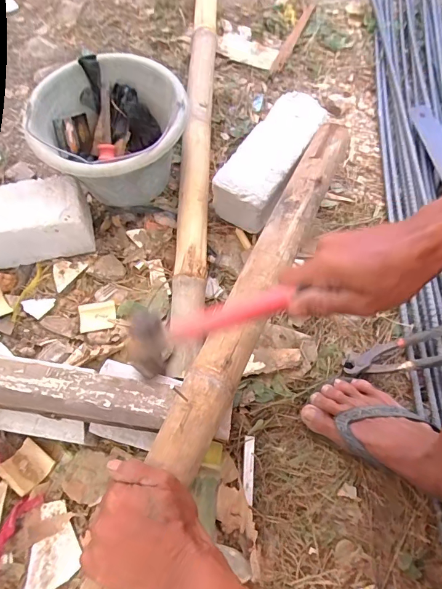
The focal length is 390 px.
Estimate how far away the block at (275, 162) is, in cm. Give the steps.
Endpoints: (305, 93), (228, 223)
Real size ~ 27.7 cm
Size in pixels = sqrt((305 - 228)**2 + (223 - 93)**2) = 151 px
Depth = focal length * real size / size in pixels = 390 * 27.7 / 151 = 71.5 cm
